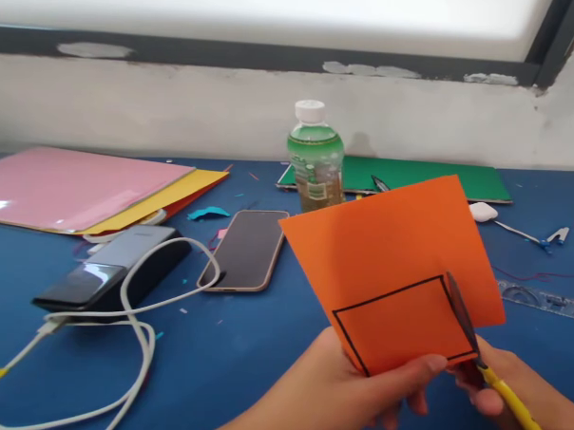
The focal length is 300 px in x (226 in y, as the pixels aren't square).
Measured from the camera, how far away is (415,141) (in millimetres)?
561

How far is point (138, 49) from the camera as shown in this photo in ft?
1.812

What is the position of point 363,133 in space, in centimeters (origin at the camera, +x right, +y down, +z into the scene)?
(14.9, -21.8, 58.6)

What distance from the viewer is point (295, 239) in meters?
0.172

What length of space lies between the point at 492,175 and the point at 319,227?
0.515 meters

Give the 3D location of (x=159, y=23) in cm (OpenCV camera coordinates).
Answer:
(-16.6, -36.0, 51.3)

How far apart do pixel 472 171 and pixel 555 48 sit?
0.288 m

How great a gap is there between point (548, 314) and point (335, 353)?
0.286 meters

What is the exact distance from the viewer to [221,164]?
0.649 metres

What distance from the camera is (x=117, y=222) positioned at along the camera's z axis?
1.638 feet

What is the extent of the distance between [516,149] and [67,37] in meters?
0.772

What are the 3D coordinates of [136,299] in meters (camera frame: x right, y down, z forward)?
(-0.146, 0.117, 0.389)

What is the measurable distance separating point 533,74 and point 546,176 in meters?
0.257

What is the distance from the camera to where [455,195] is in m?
0.151

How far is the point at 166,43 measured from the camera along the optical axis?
1.759 ft

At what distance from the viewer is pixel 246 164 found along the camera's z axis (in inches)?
25.31

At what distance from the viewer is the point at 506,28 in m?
0.386

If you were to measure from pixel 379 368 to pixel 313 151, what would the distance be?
0.274 m
